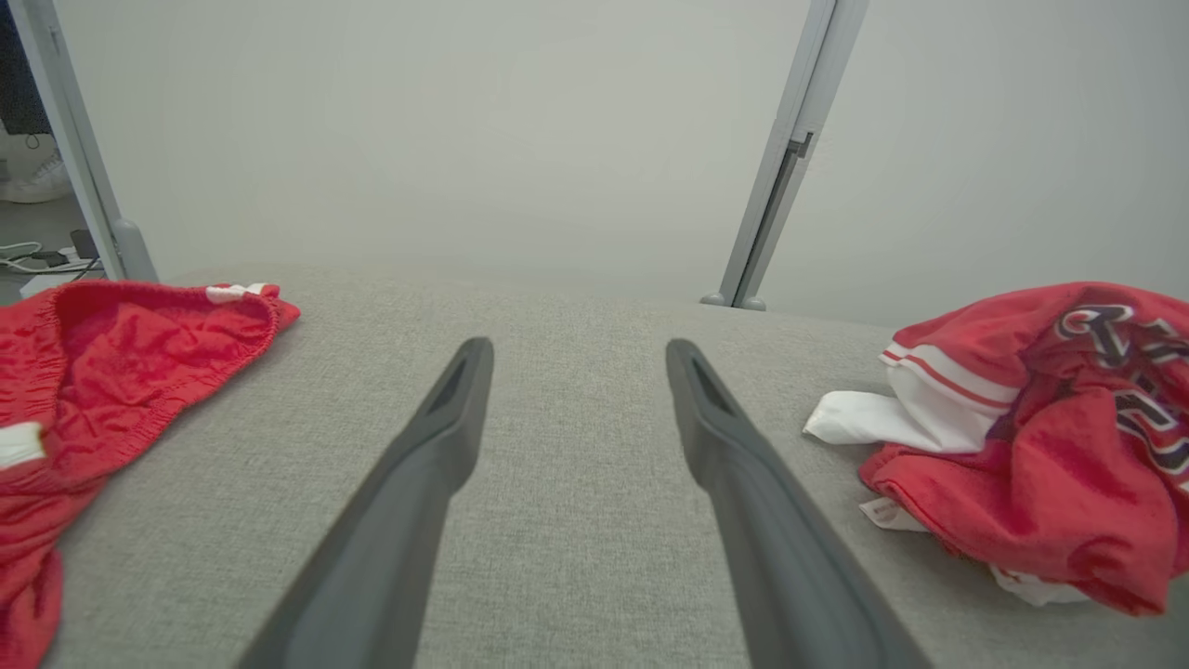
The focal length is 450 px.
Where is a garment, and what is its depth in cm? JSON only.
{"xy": [1039, 438], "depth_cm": 18.9}
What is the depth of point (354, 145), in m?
0.63
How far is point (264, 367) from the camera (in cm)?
27.8
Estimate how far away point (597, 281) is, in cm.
72.8
